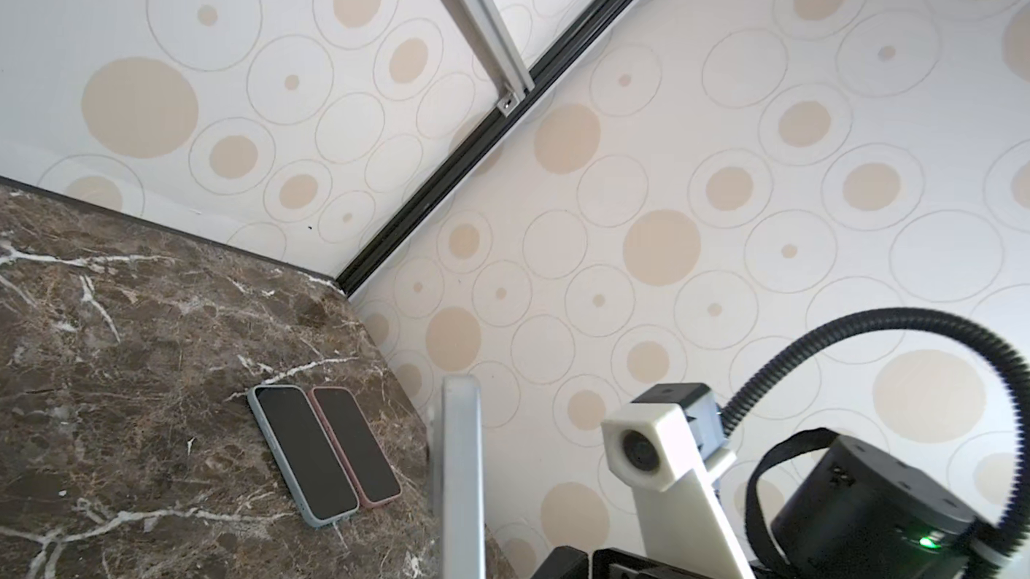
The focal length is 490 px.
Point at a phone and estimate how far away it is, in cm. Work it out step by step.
Location: (306, 456)
Opposite edges: (269, 385), (337, 520)
Size in the image = sqrt((337 - 269)^2 + (520 - 385)^2) = 151 px
Actual size ≈ 14.9 cm
Distance from the camera = focal length * actual size / size in the image = 490 * 14.9 / 151 = 48.4 cm
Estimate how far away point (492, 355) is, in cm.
80.4
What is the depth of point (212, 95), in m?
0.520
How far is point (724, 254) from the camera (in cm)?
67.1
